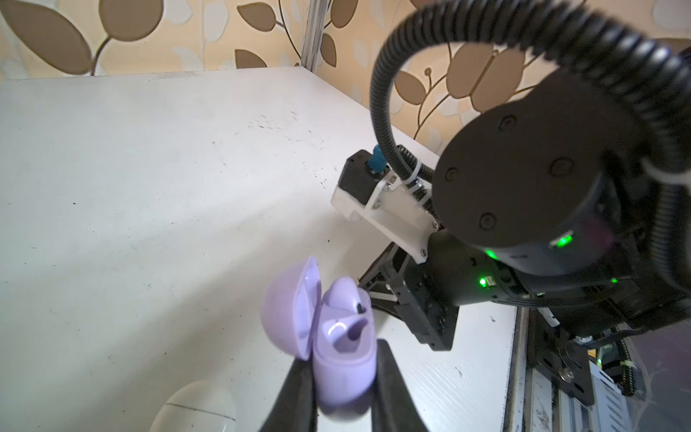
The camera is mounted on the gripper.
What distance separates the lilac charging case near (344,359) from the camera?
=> 2.8 inches
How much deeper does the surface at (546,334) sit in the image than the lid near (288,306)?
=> 8.9 inches
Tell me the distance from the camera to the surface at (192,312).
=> 8.4 inches
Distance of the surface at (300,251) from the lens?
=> 11.4 inches
